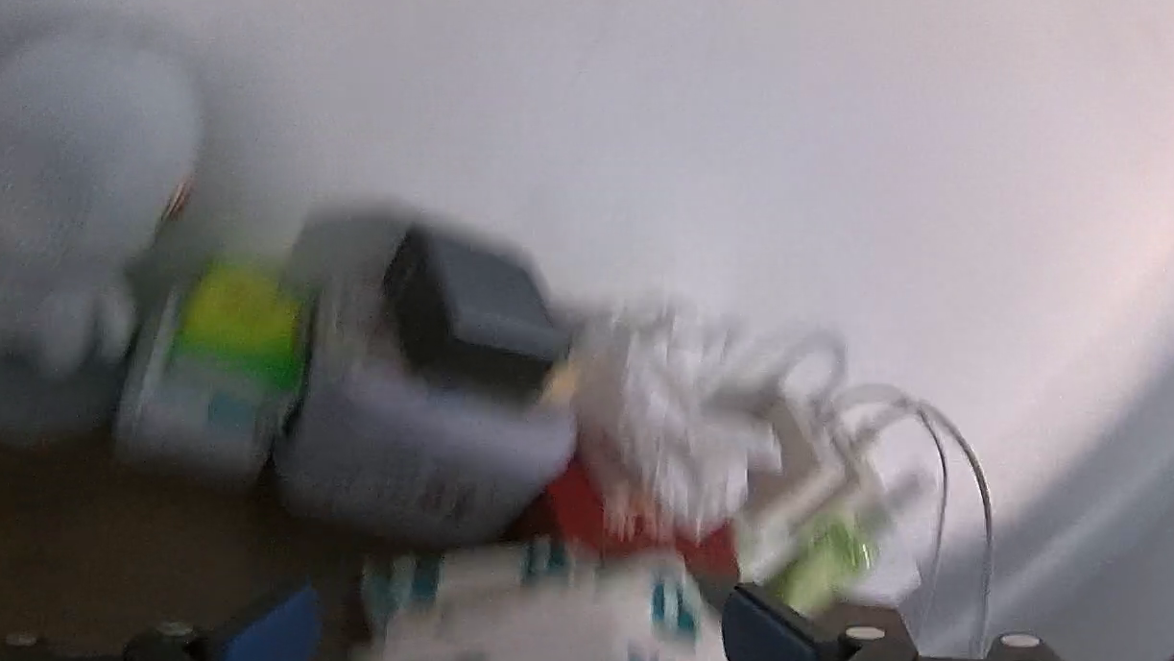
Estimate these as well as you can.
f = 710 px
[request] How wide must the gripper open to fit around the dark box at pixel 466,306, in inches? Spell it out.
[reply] Three inches
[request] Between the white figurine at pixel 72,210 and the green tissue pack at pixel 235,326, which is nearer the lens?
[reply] The white figurine
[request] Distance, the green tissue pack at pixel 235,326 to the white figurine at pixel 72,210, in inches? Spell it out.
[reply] Three inches
